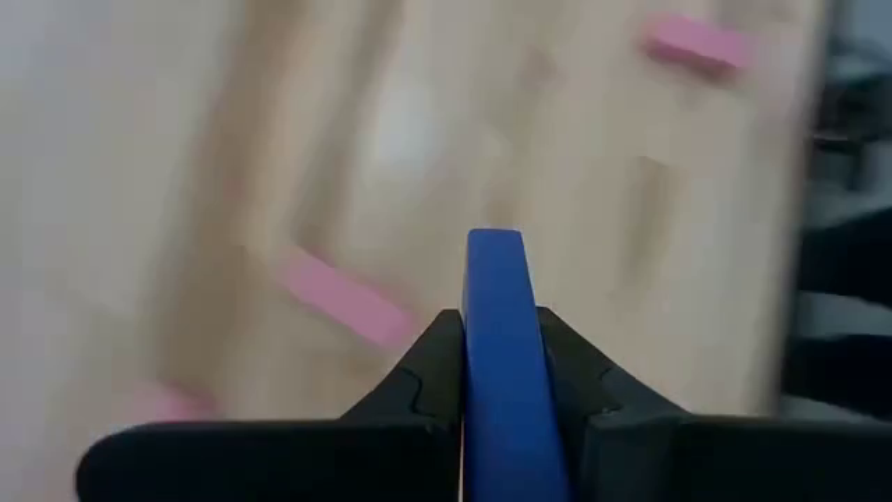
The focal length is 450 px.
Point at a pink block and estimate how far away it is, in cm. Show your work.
Location: (317, 283)
Edges: (337, 320), (358, 283)
Size in pixels = √((358 − 337)² + (320 − 283)²) = 43 px
Actual size ≈ 2.4 cm
Depth = focal length × actual size / size in pixels = 450 × 2.4 / 43 = 25.1 cm
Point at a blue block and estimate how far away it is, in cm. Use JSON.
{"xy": [516, 469], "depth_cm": 6.2}
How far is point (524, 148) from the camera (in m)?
0.29
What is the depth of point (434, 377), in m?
0.07
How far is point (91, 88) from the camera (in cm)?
23.3
